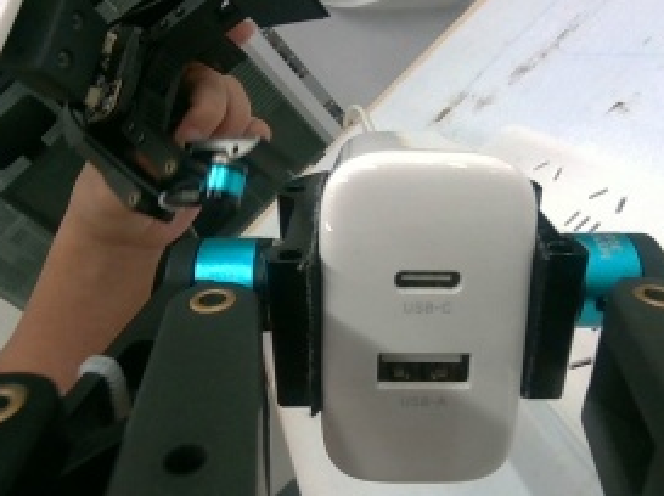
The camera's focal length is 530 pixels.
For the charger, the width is 3.3cm.
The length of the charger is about 5.8cm.
